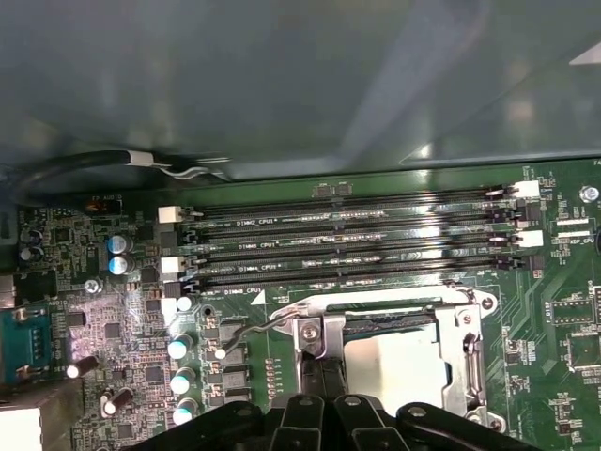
Which one is closer up, the cpu @ [389, 367] or the spot at pixel [381, 411]?
the spot at pixel [381, 411]

Find the depth of the spot at pixel [254, 417].
102 millimetres

How long would a straight line from the spot at pixel [214, 185] to the spot at pixel [447, 133] be?
99 millimetres

